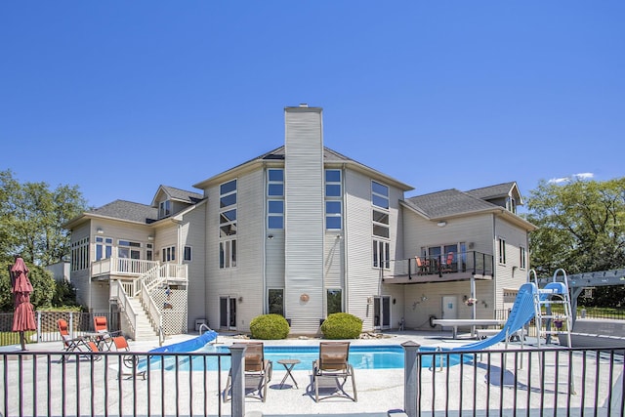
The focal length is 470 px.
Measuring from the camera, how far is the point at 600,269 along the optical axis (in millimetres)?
34938

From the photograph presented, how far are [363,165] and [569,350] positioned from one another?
17810 millimetres

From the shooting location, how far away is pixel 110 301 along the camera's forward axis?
71.9 feet

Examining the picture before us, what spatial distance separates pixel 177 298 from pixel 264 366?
13.8m

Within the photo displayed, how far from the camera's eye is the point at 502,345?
1727 cm

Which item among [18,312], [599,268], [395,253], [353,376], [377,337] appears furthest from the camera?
[599,268]

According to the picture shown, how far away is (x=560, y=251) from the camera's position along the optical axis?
40969mm

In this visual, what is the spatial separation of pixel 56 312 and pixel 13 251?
1943cm

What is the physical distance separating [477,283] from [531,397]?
1414 centimetres

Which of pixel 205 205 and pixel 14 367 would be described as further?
pixel 205 205

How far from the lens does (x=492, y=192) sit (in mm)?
25250

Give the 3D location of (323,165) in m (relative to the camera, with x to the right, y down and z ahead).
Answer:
(0.52, -1.99, 21.91)

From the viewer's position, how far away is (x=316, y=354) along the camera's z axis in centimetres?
1642

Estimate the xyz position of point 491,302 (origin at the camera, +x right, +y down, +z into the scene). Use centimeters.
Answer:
(833, 436, 2203)

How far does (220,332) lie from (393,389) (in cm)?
1438

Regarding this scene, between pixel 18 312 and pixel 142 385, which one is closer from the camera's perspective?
pixel 142 385

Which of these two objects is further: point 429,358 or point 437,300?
point 437,300

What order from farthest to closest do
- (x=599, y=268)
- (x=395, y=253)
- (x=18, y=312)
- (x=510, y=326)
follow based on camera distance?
1. (x=599, y=268)
2. (x=395, y=253)
3. (x=18, y=312)
4. (x=510, y=326)

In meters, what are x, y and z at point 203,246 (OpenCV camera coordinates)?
(-5.68, 1.99, 24.75)

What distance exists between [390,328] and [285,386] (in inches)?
565

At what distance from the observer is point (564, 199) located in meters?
39.7

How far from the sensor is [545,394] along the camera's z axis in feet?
30.1

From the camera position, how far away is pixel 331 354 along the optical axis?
9.54 m
